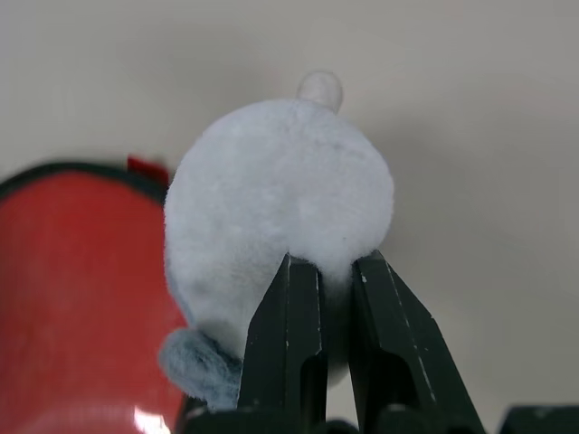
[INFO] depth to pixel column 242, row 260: 94 millimeters.
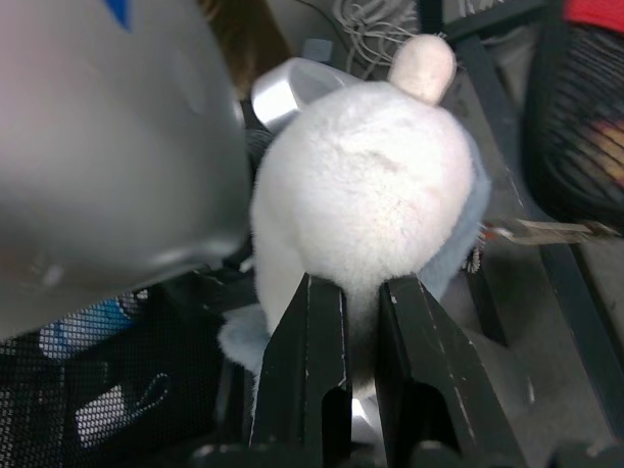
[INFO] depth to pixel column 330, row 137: 89 millimeters.
